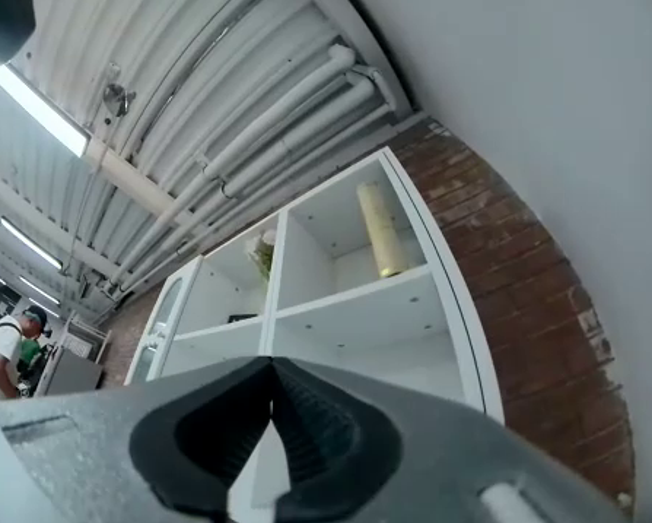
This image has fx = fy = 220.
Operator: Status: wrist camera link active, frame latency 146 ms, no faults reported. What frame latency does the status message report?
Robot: 146 ms
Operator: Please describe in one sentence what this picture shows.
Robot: A gripper is positioned in front of a white shelving unit holding a few objects, with a brick wall behind it, exposed pipes overhead and a person in the background at the left.
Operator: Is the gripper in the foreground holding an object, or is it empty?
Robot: It is empty.
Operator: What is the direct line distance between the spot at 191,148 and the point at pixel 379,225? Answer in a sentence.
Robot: They're about 165.5 cm apart.
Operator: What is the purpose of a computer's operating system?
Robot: It manages the computer's hardware and provides services that allow programs to run.
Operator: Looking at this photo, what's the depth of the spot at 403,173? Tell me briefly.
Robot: 41.9 cm from the camera.
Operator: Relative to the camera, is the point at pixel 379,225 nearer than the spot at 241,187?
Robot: yes
